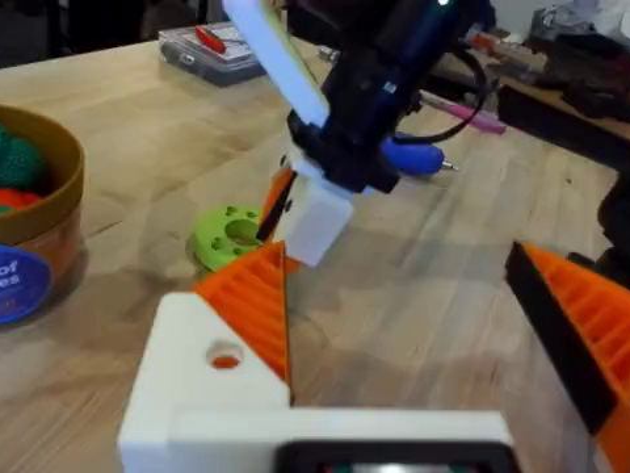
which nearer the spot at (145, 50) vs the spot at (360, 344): the spot at (360, 344)
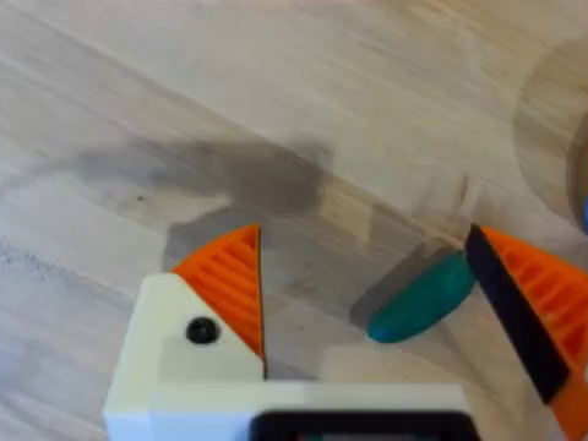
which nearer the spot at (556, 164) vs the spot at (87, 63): the spot at (87, 63)
